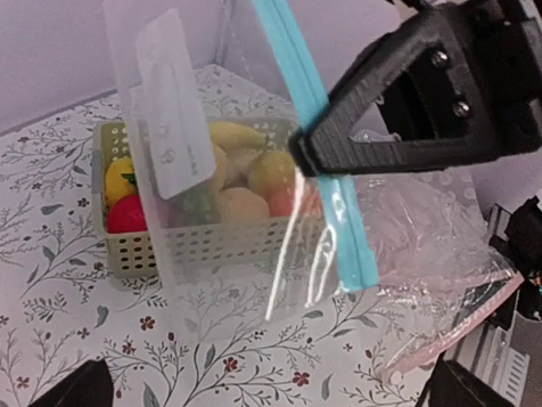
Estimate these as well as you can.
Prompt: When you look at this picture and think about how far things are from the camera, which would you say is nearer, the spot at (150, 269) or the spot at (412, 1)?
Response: the spot at (412, 1)

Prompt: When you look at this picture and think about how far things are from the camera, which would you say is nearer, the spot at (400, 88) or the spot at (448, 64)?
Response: the spot at (448, 64)

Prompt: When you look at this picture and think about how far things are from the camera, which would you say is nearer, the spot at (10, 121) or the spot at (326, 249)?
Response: the spot at (326, 249)

